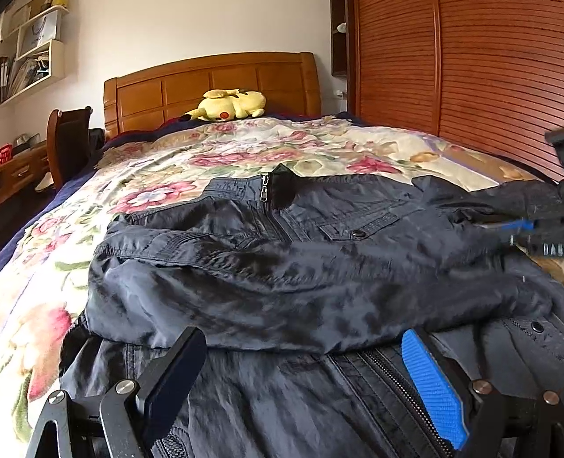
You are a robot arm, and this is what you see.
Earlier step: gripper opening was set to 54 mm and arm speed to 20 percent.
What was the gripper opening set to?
The gripper opening was set to 54 mm.
What is the Euclidean distance between the jacket at column 310, row 427 and the bed at column 169, row 161? Reply in plain English.
Close to 949 millimeters.
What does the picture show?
A bedroom scene with a dark garment spread on a bed with a floral cover, a yellow plush toy near the headboard, and robot gripper parts in view.
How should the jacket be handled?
Pinch the fabric gently by an edge and avoid snagging the zipper.
Distance, point column 80, row 361 to point column 72, row 257? Reply in plain English.
Roughly 260 millimeters.
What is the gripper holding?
The nearest gripper's fingers are apart over dark fabric, and nothing is clearly held between them.
